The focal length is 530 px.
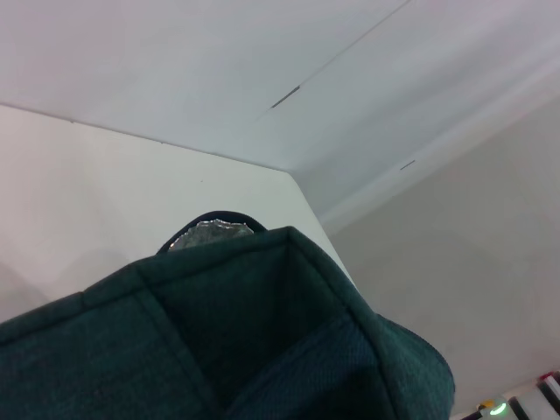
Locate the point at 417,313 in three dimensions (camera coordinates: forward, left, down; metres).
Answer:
(1.397, -0.374, 0.266)

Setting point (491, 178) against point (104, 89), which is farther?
point (491, 178)

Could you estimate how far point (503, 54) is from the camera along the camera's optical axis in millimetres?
873

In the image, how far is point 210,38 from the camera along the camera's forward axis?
1.464 ft

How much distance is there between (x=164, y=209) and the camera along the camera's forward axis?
1.613 feet

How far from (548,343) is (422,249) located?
39.1cm

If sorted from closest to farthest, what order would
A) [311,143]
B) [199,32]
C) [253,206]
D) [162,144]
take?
[199,32], [162,144], [253,206], [311,143]

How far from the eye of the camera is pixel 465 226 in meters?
1.371

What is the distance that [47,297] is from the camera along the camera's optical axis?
12.80 inches

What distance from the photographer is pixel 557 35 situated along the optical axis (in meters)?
0.919

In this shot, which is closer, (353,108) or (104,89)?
(104,89)

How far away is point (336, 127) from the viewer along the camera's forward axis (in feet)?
2.590

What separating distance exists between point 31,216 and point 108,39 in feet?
0.454

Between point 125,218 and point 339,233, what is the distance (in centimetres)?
105.8

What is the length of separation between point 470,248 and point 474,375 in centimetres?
32.8

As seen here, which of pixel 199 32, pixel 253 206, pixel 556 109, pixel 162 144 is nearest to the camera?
pixel 199 32

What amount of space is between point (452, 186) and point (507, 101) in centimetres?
29.4

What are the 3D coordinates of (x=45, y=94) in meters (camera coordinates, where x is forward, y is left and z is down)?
(0.406, 0.173, -0.088)

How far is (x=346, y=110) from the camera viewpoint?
0.750 meters

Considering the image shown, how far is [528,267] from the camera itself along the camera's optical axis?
4.435 ft

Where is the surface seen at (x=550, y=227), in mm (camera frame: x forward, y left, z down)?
(1341, -688, 38)

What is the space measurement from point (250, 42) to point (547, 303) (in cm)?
119.2

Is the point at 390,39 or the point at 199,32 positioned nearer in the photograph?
the point at 199,32
